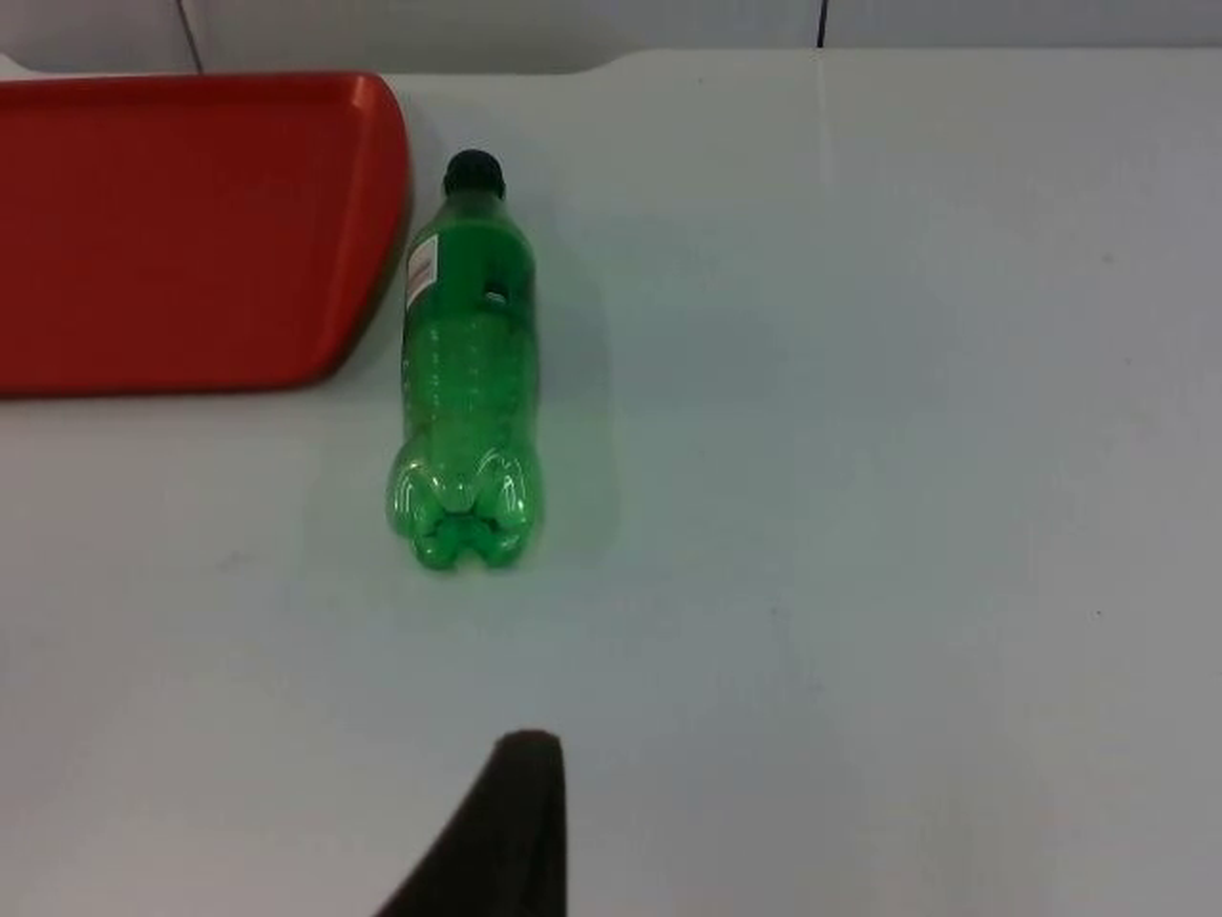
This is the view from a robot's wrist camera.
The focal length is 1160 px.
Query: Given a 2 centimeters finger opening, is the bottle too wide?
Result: yes
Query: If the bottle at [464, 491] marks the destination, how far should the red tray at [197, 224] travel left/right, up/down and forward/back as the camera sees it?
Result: 16.4 centimeters to the right, then 14.3 centimeters down, then 17.7 centimeters back
